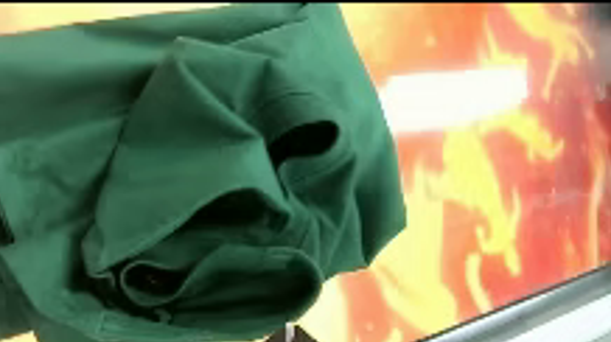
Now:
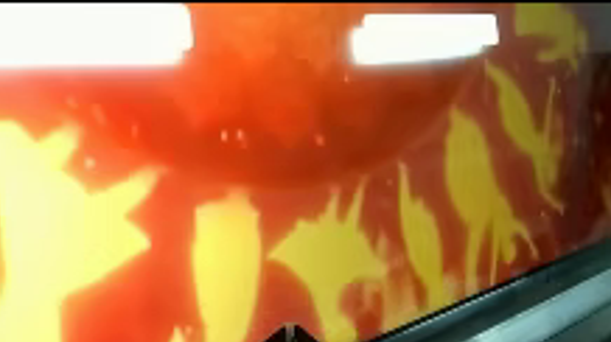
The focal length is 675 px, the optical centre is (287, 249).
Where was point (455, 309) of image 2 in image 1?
[456, 329]
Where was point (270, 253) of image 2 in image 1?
hidden
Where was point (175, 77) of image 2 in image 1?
hidden
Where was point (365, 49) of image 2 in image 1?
hidden
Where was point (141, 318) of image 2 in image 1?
hidden
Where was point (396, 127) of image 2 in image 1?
hidden
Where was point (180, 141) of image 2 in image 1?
hidden
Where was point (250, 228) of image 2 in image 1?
hidden
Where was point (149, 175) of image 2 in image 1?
hidden
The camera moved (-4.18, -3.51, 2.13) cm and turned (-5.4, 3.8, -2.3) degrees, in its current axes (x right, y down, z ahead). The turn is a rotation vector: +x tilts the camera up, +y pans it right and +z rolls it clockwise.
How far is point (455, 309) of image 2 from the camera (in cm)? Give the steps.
In image 1: (456, 329)
Lens distortion: small
Corrected for the turn = (456, 329) rotated by (5.4, -3.8, 2.3) degrees = (406, 270)
Disparity in x = 406 − 455 = -49 px
Pixels from centre = 406 − 287 = 119 px
Depth = (focal length × move right − pixels from centre × move ahead) ÷ disparity = (675 × (-4.18) − 119 × 2.13) ÷ (-49) = (-2821.5 − 253.47) ÷ (-49) = -3074.97 ÷ (-49) = 62.8 cm
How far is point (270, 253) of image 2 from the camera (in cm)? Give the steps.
In image 1: hidden, so can't triangulate
Depth by eye ≈ 48.7 cm
